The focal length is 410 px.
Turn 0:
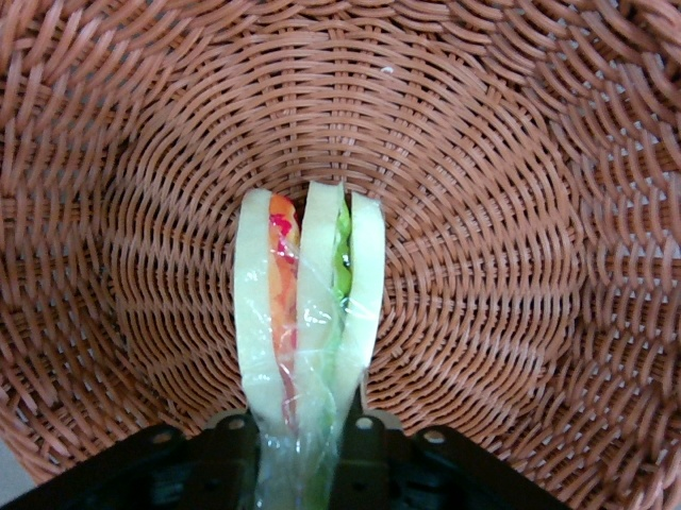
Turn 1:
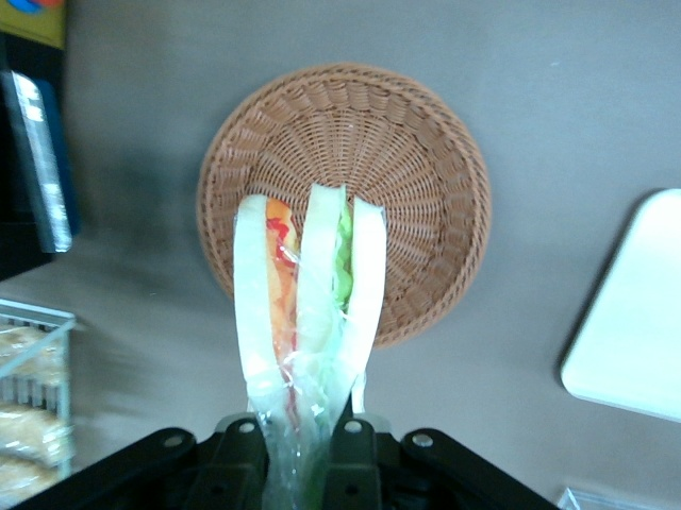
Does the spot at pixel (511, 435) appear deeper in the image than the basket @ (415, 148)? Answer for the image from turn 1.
Yes.
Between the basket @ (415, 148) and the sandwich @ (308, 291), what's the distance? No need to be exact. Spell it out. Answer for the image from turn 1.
Thirty-three centimetres.
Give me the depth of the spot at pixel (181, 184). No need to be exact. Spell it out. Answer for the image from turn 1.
Forty-seven centimetres.
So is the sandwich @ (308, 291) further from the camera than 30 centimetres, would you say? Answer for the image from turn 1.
No.
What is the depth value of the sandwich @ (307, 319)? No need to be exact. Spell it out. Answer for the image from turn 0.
Thirteen centimetres.
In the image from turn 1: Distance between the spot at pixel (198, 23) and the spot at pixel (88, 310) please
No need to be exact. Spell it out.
Thirty-seven centimetres.
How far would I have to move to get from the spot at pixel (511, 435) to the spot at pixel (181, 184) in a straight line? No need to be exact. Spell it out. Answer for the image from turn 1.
Fifty-three centimetres.
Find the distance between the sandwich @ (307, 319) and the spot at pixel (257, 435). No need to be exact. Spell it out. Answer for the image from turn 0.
Four centimetres.
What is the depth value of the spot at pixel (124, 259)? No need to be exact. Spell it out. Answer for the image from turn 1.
Fifty centimetres.
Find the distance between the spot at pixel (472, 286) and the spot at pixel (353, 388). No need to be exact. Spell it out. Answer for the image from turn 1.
Thirty-seven centimetres.
